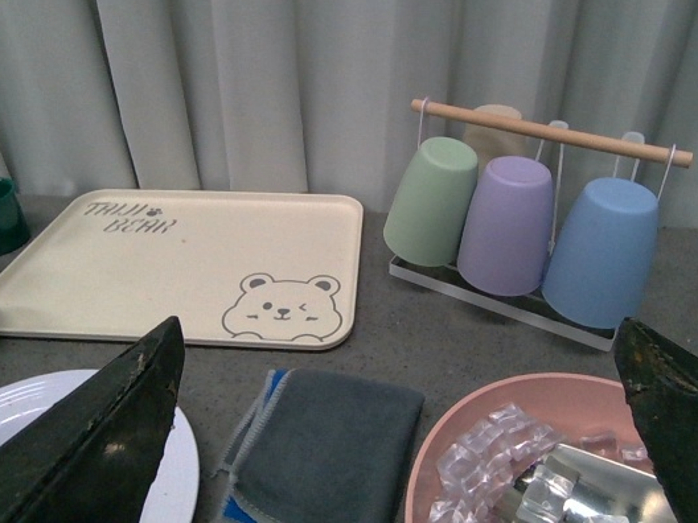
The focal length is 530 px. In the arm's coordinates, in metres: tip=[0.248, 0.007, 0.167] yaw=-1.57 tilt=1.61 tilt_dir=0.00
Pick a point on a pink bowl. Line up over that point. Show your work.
Pink bowl: pixel (530, 456)
Spot straight below the gripper: below the picture
Gap right in the picture ≈ 0.091 m
Gap up in the picture ≈ 0.119 m
Picture right, in the arm's axes = (cos(yaw), sin(yaw)) = (cos(-1.57), sin(-1.57)) = (0.001, -1.000)
Picture up, in the arm's axes = (-sin(yaw), cos(yaw)) = (1.000, 0.001)
Move = gap right * picture right + gap up * picture up = 0.091 * (0.001, -1.000) + 0.119 * (1.000, 0.001) = (0.119, -0.091) m
Goal = tip + move = (0.248, 0.007) + (0.119, -0.091) = (0.367, -0.084) m
Length of the move = sqrt(0.119^2 + (-0.091)^2) = 0.150 m
Lined up before the move (within 0.02 m)? 0.150 >= 0.02, so no
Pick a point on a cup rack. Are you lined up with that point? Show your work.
Cup rack: pixel (581, 138)
Spot straight below the gripper: below the picture
Gap right in the picture ≈ 0.199 m
Gap up in the picture ≈ 0.366 m
Picture right, in the arm's axes = (cos(yaw), sin(yaw)) = (cos(-1.57), sin(-1.57)) = (0.001, -1.000)
Picture up, in the arm's axes = (-sin(yaw), cos(yaw)) = (1.000, 0.001)
Move = gap right * picture right + gap up * picture up = 0.199 * (0.001, -1.000) + 0.366 * (1.000, 0.001) = (0.366, -0.199) m
Goal = tip + move = (0.248, 0.007) + (0.366, -0.199) = (0.614, -0.192) m
Length of the move = sqrt(0.366^2 + (-0.199)^2) = 0.417 m
Lined up (within 0.02 m)? 0.417 >= 0.02, so no
